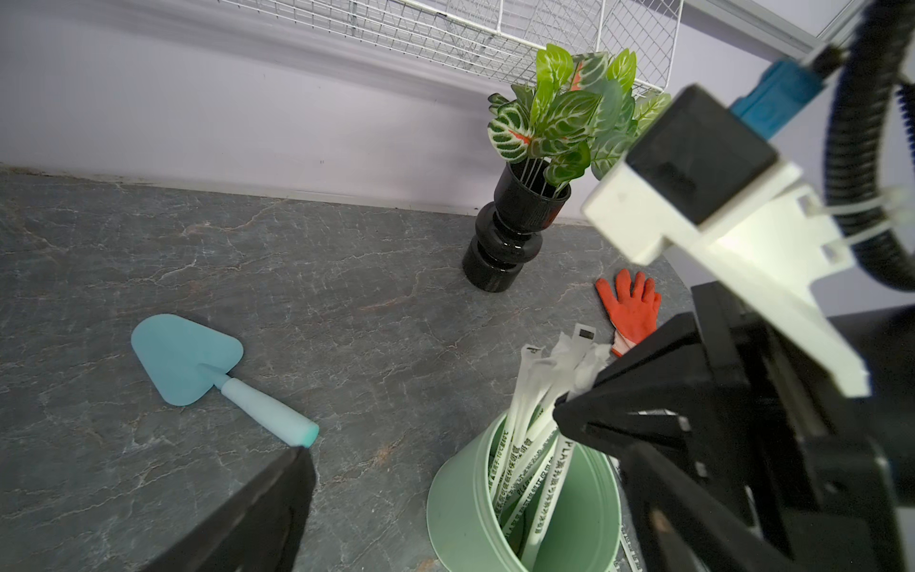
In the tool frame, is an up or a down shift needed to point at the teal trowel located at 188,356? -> Down
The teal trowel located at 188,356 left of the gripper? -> Yes
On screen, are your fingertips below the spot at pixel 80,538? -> No
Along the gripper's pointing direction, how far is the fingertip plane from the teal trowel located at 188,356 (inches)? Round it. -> Approximately 8 inches
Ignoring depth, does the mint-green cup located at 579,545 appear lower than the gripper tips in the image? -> Yes
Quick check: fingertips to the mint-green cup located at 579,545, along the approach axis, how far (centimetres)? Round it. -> Approximately 7 centimetres
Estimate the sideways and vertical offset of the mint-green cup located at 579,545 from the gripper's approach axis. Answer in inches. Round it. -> Right: 3 inches and down: 7 inches
